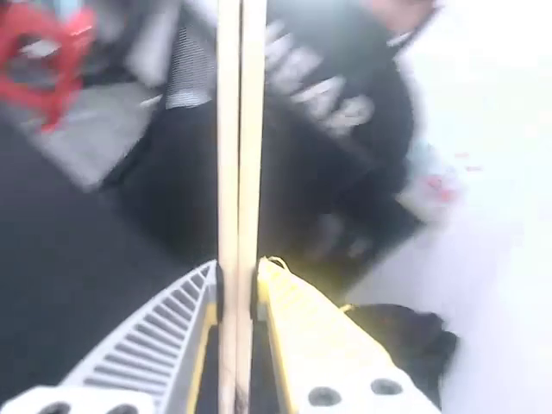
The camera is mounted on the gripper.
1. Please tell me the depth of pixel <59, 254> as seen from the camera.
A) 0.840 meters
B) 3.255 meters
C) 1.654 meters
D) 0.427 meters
D)
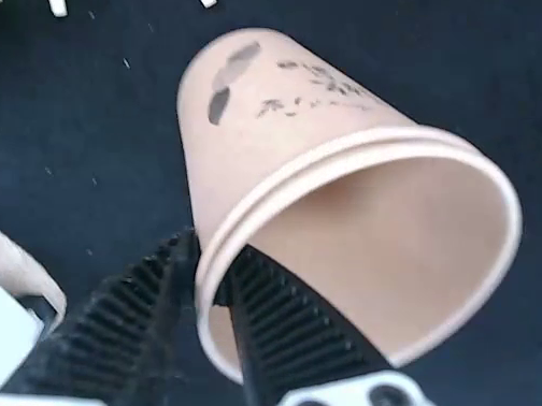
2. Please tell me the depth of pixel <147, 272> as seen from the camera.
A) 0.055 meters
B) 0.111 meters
B)
